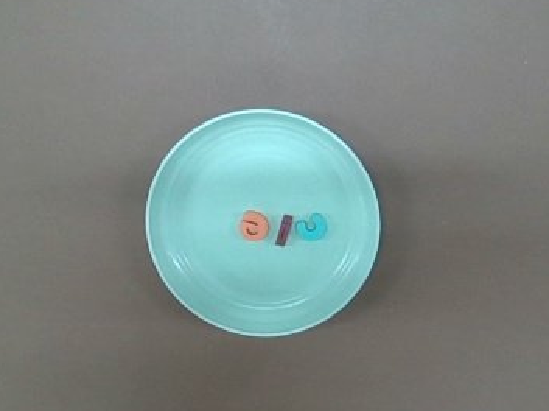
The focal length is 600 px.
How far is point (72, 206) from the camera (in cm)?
53.4
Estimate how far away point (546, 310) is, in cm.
54.2
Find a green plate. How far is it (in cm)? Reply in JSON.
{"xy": [272, 162], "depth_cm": 51.2}
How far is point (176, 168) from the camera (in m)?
0.505
